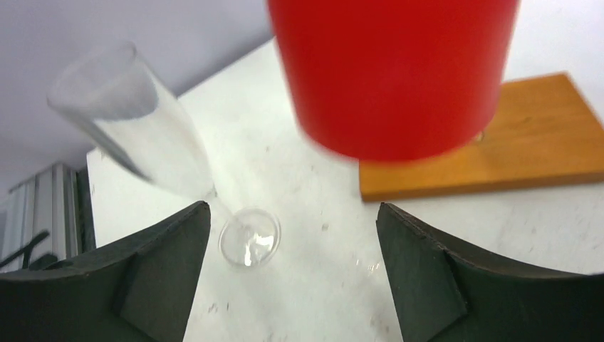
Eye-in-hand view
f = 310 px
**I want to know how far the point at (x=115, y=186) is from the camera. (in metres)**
0.436

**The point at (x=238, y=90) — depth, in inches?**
19.2

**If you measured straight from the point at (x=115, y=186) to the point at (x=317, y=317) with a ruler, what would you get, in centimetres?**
34.4

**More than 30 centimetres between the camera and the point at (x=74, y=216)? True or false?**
True.

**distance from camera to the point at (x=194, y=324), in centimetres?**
28.4

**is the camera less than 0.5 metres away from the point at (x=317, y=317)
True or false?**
True.

